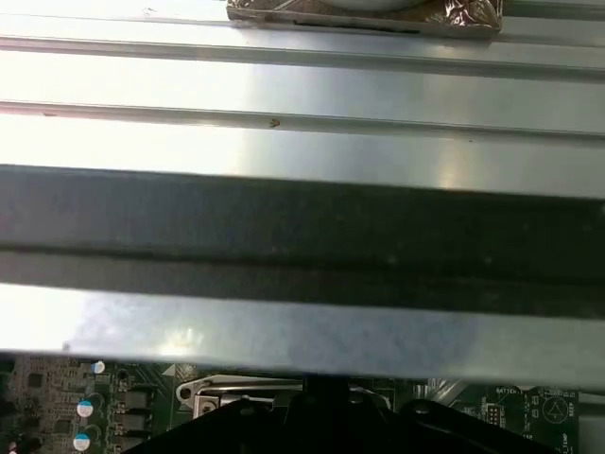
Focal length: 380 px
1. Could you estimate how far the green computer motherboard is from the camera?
18.0 centimetres
